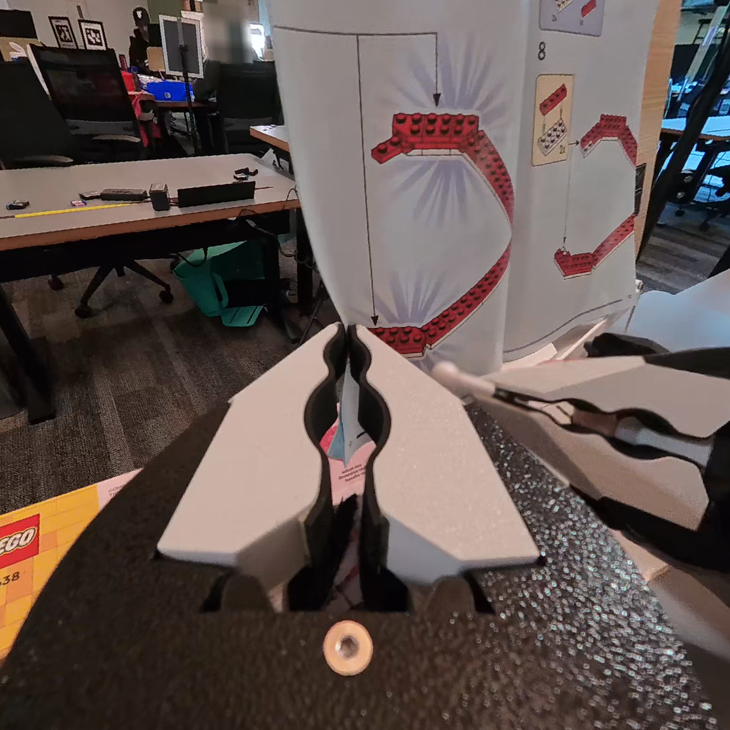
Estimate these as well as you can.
Camera distance of the pin near x=450, y=372?
a) 30.3 centimetres
b) 17.2 centimetres
b

In this picture, how far from the camera is the open instruction booklet near x=434, y=148?
a) 3.5 centimetres
b) 7.0 centimetres
c) 1.7 centimetres
d) 14.0 centimetres
d

Can you tell me which is farther away, point x=489, y=263 or the grey desk near x=83, y=211?
a) point x=489, y=263
b) the grey desk near x=83, y=211
b

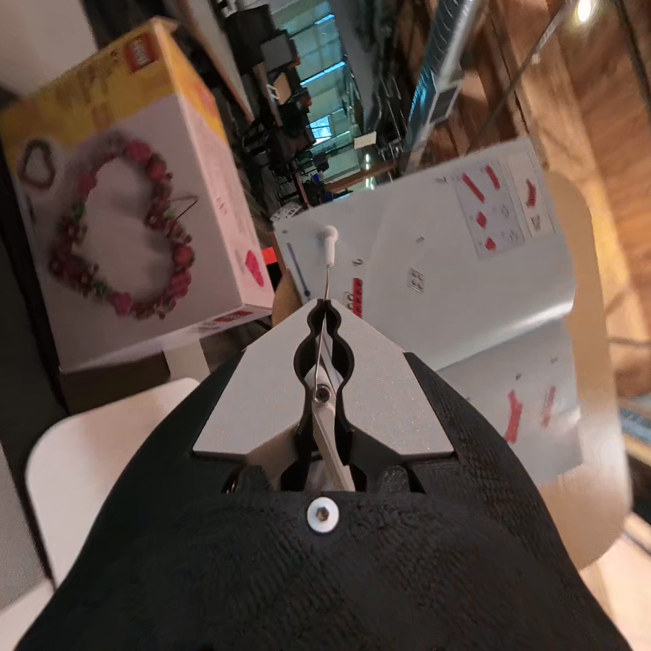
Camera distance of point x=66, y=494?
a) 33.6 centimetres
b) 16.2 centimetres
c) 7.9 centimetres
b

In this picture, how far from the camera is the open instruction booklet near x=440, y=274?
a) 28.9 centimetres
b) 17.0 centimetres
b

